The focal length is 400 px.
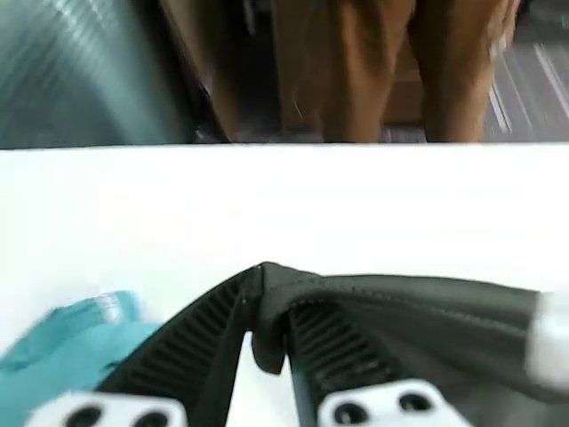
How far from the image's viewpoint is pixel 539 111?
4.153ft

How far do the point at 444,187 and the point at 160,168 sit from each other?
0.291m

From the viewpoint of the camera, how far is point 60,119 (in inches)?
29.90

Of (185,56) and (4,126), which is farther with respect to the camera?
(185,56)

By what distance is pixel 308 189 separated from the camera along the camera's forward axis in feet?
1.320

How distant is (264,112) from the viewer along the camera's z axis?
148.6cm

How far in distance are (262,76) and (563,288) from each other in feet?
4.698

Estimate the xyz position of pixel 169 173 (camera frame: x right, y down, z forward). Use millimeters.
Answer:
(-121, -42, 425)

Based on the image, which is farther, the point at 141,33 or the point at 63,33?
the point at 141,33

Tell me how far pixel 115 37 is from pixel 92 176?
604 millimetres

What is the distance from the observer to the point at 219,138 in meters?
1.451

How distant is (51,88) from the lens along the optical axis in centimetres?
72.4

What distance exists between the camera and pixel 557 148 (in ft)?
1.318

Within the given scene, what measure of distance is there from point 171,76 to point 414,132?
0.774 metres

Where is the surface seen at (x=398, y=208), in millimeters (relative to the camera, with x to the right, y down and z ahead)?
(109, -4, 382)

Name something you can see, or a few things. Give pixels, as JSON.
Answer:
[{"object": "dark green shirt", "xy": [417, 311]}, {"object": "teal cloth", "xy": [61, 346]}]

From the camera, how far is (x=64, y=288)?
366mm
